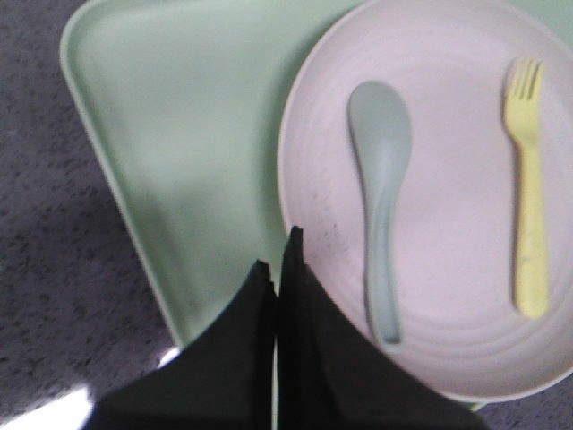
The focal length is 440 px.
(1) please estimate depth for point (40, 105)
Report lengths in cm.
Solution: 20.2 cm
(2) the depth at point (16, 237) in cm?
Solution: 19.3 cm
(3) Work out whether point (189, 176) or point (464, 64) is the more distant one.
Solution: Point (464, 64)
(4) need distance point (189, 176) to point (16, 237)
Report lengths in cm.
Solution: 7.8 cm
